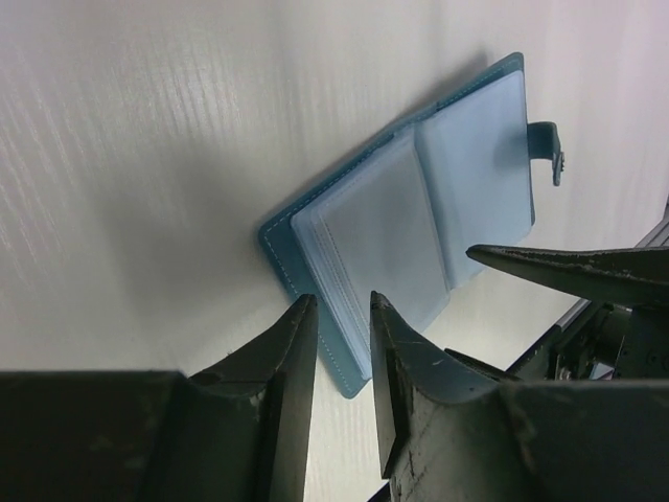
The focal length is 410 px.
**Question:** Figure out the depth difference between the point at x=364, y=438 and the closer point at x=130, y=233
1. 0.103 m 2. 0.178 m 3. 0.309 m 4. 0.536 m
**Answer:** 1

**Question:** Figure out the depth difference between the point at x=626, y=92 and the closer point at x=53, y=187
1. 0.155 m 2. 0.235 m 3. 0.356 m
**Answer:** 2

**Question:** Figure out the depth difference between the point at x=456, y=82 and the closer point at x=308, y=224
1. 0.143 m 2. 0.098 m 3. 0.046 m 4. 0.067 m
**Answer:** 3

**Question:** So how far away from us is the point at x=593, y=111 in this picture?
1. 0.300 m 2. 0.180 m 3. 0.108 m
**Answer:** 1

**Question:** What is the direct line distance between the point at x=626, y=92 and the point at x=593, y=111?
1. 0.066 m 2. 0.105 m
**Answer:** 1

